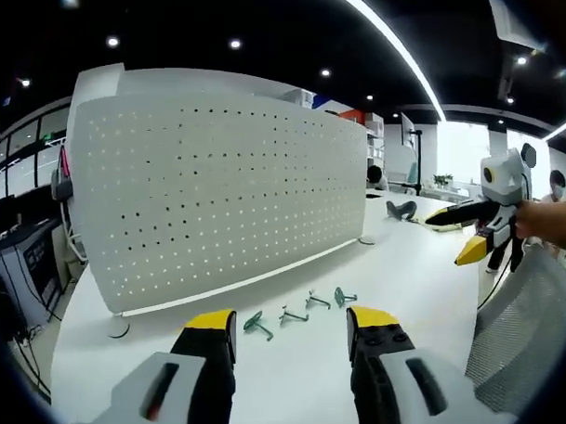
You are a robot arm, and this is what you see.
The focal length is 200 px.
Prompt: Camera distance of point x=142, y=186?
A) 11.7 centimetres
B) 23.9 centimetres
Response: B) 23.9 centimetres

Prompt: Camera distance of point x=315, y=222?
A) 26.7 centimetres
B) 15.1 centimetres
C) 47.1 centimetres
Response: C) 47.1 centimetres

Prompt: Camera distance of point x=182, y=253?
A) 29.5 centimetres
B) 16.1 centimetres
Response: A) 29.5 centimetres

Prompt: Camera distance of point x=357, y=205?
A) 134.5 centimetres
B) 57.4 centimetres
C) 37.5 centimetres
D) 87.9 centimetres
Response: B) 57.4 centimetres

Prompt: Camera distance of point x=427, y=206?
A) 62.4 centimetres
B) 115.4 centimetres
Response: B) 115.4 centimetres

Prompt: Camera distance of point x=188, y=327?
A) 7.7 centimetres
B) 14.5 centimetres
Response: A) 7.7 centimetres

